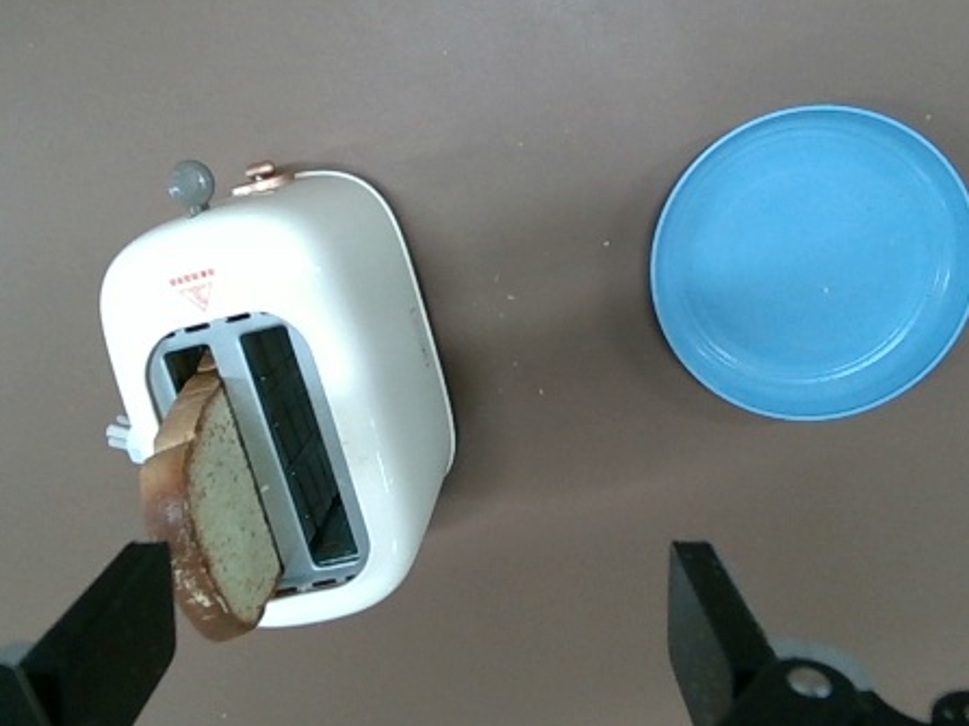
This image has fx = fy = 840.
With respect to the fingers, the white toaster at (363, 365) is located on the left.
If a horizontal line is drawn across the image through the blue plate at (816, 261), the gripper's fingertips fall below it.
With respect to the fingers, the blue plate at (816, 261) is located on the right.
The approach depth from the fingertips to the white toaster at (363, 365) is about 25.4 cm.
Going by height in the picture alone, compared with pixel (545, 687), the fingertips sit higher.
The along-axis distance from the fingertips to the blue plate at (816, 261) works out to 37.2 cm.
